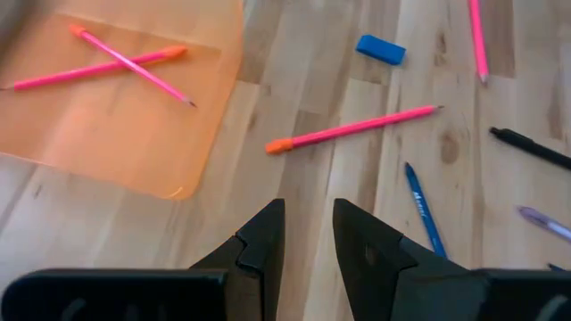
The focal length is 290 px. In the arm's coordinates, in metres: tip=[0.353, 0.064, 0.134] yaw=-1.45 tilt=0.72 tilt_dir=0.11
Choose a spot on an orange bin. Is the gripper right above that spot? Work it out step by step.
Orange bin: at (100, 126)
Where the gripper would land: (299, 247)
Gap right in the picture ≈ -0.190 m
Gap up in the picture ≈ 0.112 m
Picture right, in the arm's axes = (cos(yaw), sin(yaw)) = (cos(-1.45), sin(-1.45)) = (0.121, -0.993)
Picture up, in the arm's axes = (-sin(yaw), cos(yaw)) = (0.993, 0.121)
Move = gap right * picture right + gap up * picture up = -0.190 * (0.121, -0.993) + 0.112 * (0.993, 0.121) = (0.088, 0.202) m
Target = tip + move = (0.353, 0.064) + (0.088, 0.202) = (0.441, 0.266) m
Length of the move = sqrt(0.088^2 + 0.202^2) = 0.220 m
Lined up (within 0.02 m)? 0.220 >= 0.02, so no
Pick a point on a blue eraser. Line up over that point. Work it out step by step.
Blue eraser: at (373, 47)
Where the gripper would land: (299, 247)
Gap right in the picture ≈ 0.082 m
Gap up in the picture ≈ 0.202 m
Picture right, in the arm's axes = (cos(yaw), sin(yaw)) = (cos(-1.45), sin(-1.45)) = (0.121, -0.993)
Picture up, in the arm's axes = (-sin(yaw), cos(yaw)) = (0.993, 0.121)
Move = gap right * picture right + gap up * picture up = 0.082 * (0.121, -0.993) + 0.202 * (0.993, 0.121) = (0.211, -0.057) m
Target = tip + move = (0.353, 0.064) + (0.211, -0.057) = (0.564, 0.007) m
Length of the move = sqrt(0.211^2 + (-0.057)^2) = 0.219 m
Lined up before moving (within 0.02 m)? 0.219 >= 0.02, so no
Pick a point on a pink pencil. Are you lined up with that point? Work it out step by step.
Pink pencil: at (284, 144)
Where the gripper would land: (299, 247)
Gap right in the picture ≈ -0.013 m
Gap up in the picture ≈ 0.091 m
Picture right, in the arm's axes = (cos(yaw), sin(yaw)) = (cos(-1.45), sin(-1.45)) = (0.121, -0.993)
Picture up, in the arm's axes = (-sin(yaw), cos(yaw)) = (0.993, 0.121)
Move = gap right * picture right + gap up * picture up = -0.013 * (0.121, -0.993) + 0.091 * (0.993, 0.121) = (0.089, 0.024) m
Target = tip + move = (0.353, 0.064) + (0.089, 0.024) = (0.442, 0.088) m
Length of the move = sqrt(0.089^2 + 0.024^2) = 0.092 m
Lined up (within 0.02 m)? 0.092 >= 0.02, so no
